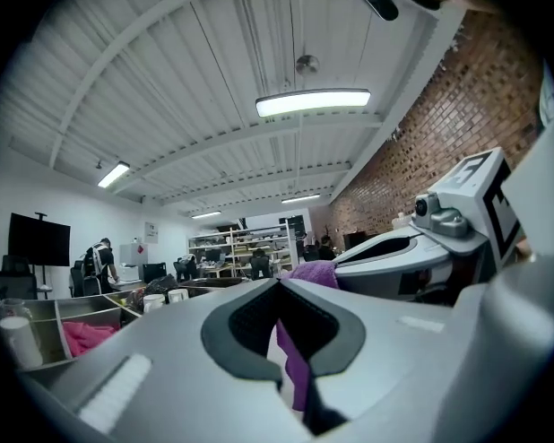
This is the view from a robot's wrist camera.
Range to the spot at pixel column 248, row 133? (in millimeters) about 1956 mm
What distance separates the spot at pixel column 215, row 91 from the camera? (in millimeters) about 1233 mm
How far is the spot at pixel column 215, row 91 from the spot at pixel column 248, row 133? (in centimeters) about 83.4 cm
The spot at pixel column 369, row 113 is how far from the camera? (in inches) about 69.3 in
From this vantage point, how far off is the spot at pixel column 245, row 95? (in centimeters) about 138.1 cm
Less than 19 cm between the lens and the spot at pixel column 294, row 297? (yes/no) yes
